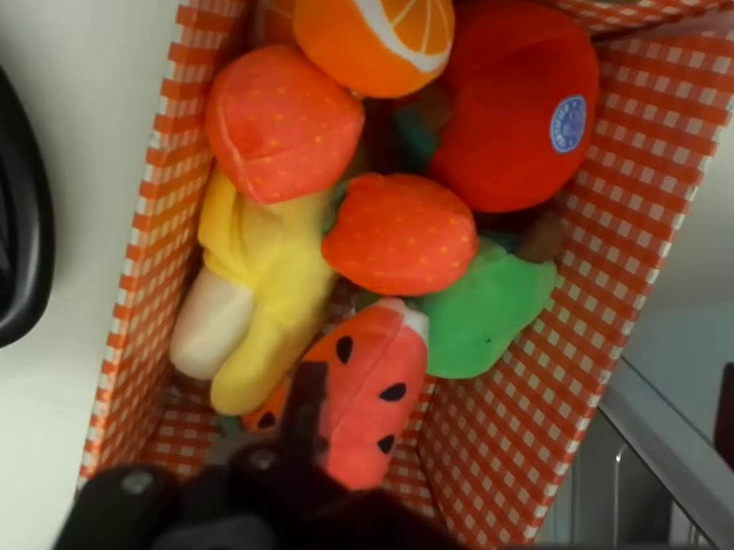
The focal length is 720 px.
Tell me how far into the scene the point at <26, 149> sits, measured from the camera. 28.6 cm.
Estimate the distance between the camera and the point at <308, 375>. 14.5 cm.
what is distance of the point at <567, 229> to the camera 29.2 cm.
How far back from the lens is the point at <361, 425>? 26.3 cm.
So how far away from us is the point at <728, 442> in this picture? 15.1 cm.
Can you tell how far the point at <54, 107> is from the camera? 30.1 cm.
